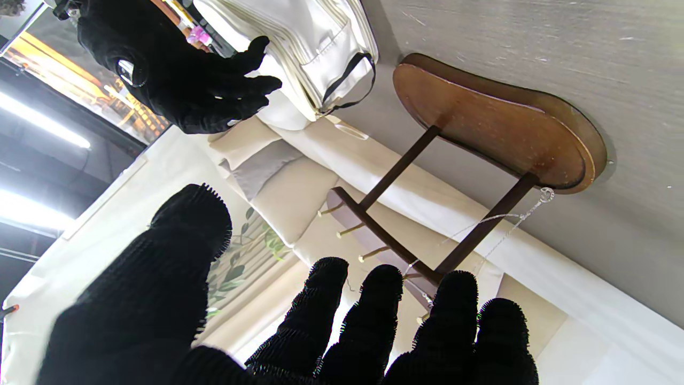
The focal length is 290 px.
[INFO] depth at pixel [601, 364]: 36 cm
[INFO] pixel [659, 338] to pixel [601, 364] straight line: 7 cm
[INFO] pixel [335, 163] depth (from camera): 65 cm
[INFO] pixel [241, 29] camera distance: 30 cm
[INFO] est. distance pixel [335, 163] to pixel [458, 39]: 42 cm
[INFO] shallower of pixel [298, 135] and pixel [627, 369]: pixel [627, 369]
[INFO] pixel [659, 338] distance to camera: 35 cm
